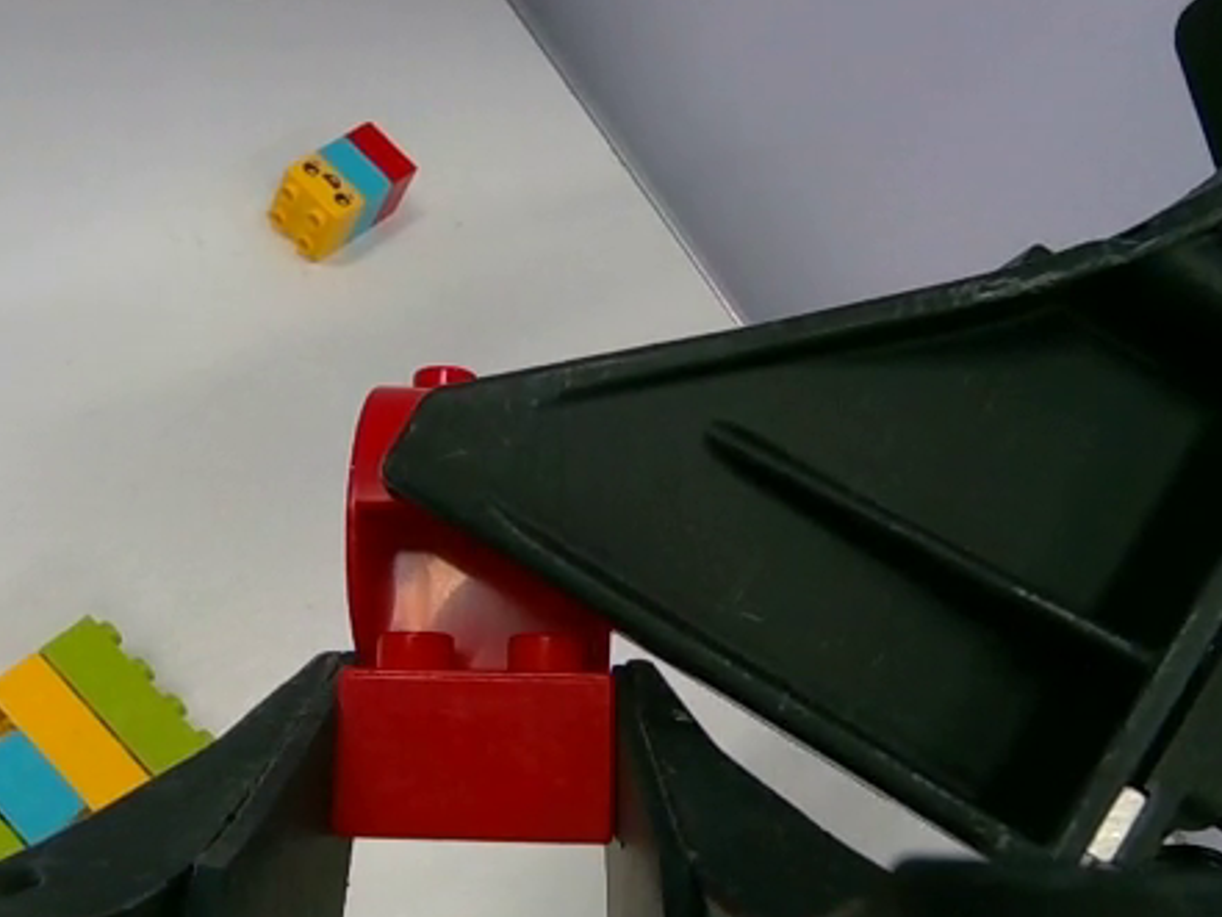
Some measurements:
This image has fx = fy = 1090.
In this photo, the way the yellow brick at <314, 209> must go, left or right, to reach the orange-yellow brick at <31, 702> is left.
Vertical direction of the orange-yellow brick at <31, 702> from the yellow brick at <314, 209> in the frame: down
